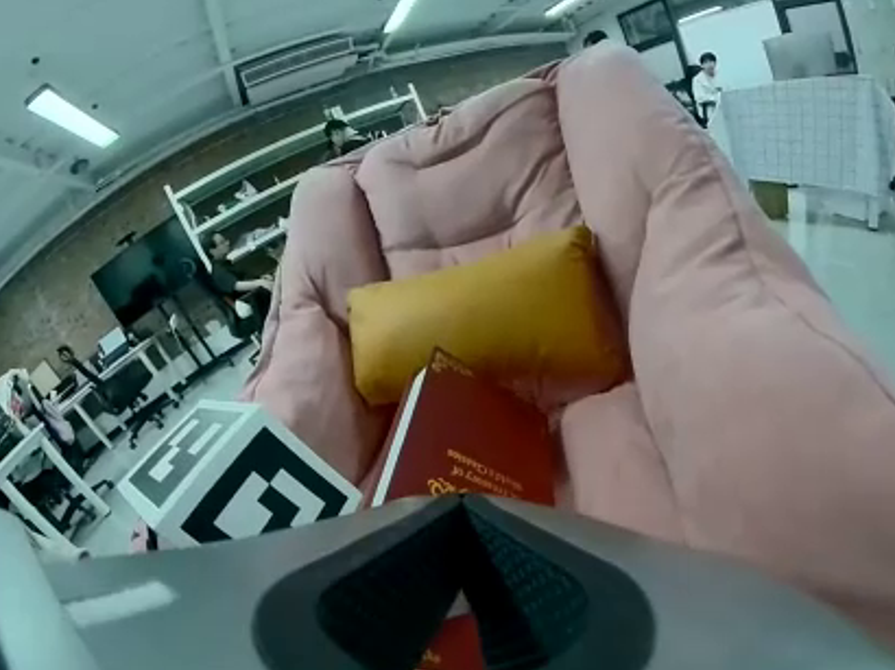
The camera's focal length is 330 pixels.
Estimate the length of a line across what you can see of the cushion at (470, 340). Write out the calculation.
Physical span ≈ 33.1 cm
Opposite edges: (354, 373), (604, 303)
Span in the image = √((604 - 354)² + (373 - 303)²) = 260 px
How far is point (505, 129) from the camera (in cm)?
45.9
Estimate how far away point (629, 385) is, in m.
0.38
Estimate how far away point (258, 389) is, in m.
0.38
